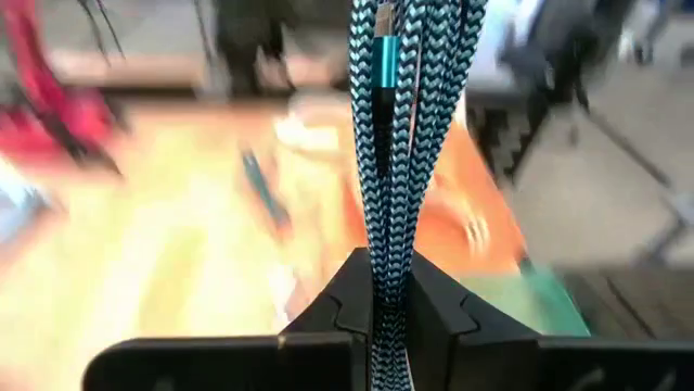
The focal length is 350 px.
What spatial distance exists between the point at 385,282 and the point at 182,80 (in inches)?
28.18

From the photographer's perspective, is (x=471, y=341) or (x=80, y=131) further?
(x=80, y=131)

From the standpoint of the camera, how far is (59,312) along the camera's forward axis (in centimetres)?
34.1

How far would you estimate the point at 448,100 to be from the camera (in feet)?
0.24

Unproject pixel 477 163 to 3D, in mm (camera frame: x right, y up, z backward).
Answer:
(181, 51, -497)

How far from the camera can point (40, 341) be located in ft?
1.05

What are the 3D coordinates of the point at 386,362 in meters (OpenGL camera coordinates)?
(0.009, -0.042, -0.089)

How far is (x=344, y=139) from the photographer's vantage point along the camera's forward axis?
23.00 inches

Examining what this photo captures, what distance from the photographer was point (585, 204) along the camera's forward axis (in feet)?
6.08

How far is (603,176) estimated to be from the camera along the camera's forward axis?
6.726 ft

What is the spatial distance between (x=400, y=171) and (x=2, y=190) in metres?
0.59

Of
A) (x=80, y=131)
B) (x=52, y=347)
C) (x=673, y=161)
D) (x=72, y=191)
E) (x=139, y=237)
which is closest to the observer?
(x=52, y=347)

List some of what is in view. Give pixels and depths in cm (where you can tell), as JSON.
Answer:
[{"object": "teal-and-white braided USB cable", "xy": [399, 99]}, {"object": "teal plug", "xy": [385, 62], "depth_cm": 7.2}]

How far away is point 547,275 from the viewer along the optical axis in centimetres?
39.5

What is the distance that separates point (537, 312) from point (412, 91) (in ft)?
1.20

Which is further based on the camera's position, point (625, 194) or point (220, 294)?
point (625, 194)

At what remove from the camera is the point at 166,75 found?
0.68 meters

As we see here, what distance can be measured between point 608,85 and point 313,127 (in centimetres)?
342.4
